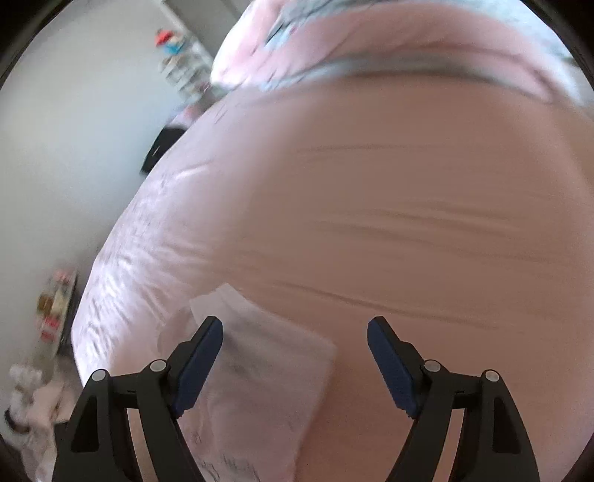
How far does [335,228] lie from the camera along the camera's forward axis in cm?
21.5

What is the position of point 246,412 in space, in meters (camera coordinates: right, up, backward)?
(-0.042, -0.134, -0.156)

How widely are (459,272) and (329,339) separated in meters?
0.112

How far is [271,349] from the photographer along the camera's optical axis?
0.575 feet

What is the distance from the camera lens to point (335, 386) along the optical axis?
5.58 inches

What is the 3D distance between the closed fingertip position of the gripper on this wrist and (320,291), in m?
0.061

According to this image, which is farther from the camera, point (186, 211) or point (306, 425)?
point (186, 211)

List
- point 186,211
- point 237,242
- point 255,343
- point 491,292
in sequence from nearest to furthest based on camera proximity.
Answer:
point 491,292 < point 255,343 < point 237,242 < point 186,211

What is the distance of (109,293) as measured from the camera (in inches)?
16.89

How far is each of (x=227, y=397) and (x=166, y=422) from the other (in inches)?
5.92

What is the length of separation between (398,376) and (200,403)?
0.642 ft

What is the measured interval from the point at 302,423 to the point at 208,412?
98 millimetres

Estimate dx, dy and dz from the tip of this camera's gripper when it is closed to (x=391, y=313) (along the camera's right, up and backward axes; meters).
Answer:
(0.068, -0.007, -0.022)

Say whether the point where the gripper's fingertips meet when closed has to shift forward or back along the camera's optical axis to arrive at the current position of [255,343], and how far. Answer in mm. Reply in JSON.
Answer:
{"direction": "forward", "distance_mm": 54}

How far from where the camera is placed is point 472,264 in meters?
0.136

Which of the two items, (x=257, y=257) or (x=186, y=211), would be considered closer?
(x=257, y=257)

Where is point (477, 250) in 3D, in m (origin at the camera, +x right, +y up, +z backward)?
(0.143, 0.003, -0.139)

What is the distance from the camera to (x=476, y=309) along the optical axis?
0.395 feet

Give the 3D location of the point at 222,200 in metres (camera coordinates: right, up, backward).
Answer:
(-0.117, 0.084, -0.344)

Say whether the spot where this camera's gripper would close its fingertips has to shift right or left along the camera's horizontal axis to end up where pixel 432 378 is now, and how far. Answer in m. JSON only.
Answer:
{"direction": "right", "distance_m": 0.048}

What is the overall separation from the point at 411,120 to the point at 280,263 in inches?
10.37

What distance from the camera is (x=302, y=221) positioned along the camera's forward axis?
9.43 inches

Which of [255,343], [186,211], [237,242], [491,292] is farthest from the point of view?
[186,211]

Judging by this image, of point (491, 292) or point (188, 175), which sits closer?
point (491, 292)

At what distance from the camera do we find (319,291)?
0.189 meters

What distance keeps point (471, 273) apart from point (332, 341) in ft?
0.392

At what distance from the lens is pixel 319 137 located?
0.317 meters
